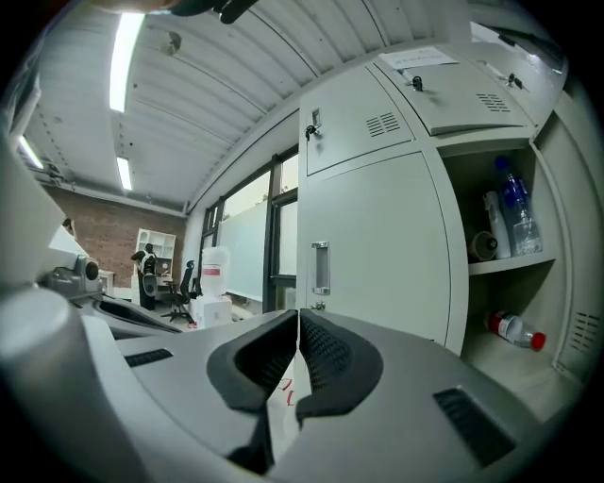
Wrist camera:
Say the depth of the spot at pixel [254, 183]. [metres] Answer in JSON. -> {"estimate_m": 2.153}
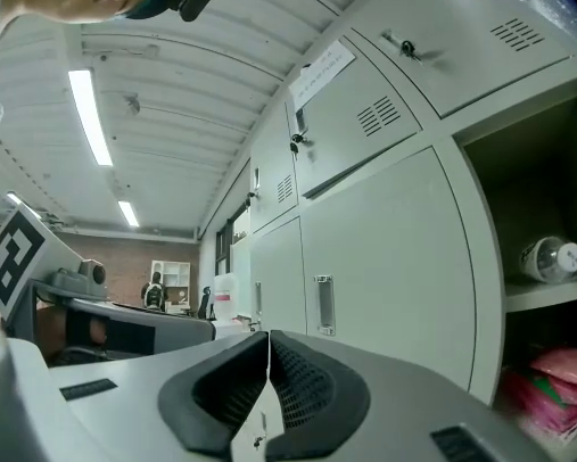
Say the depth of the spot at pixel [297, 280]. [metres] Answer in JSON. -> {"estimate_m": 0.386}
